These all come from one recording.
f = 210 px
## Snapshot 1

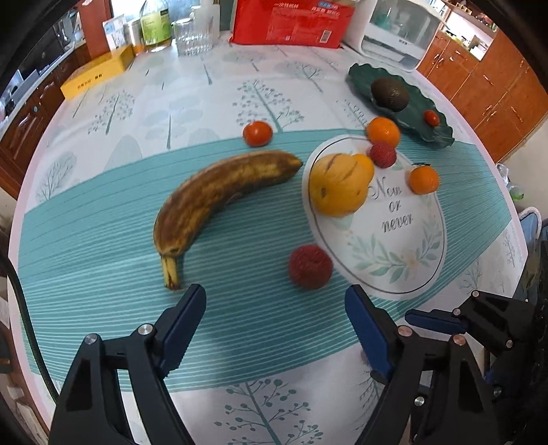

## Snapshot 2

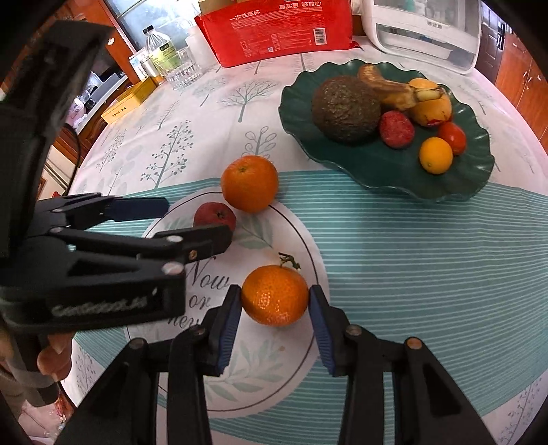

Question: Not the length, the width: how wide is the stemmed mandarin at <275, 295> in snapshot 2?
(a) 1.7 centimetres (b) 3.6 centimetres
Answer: b

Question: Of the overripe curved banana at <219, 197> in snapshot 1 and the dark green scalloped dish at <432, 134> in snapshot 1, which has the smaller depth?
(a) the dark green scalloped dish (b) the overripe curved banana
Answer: b

